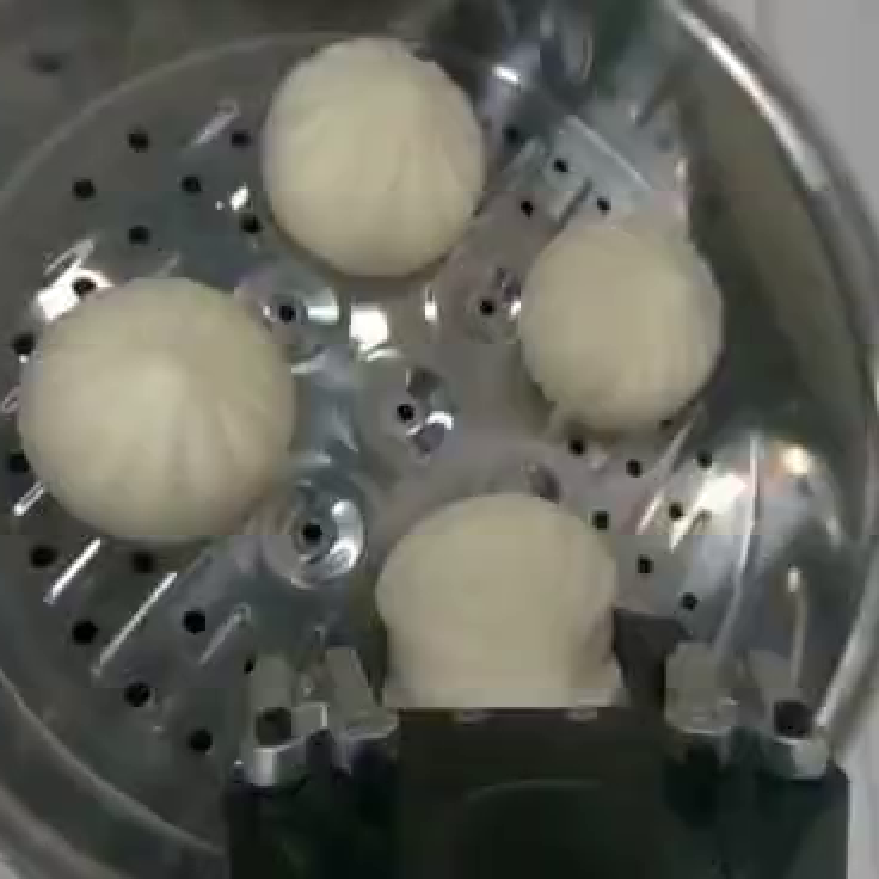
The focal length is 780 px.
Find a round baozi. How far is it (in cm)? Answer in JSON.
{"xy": [158, 380], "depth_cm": 19.3}
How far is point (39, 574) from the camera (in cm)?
21.6
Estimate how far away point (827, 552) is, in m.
0.245
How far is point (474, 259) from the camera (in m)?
0.280
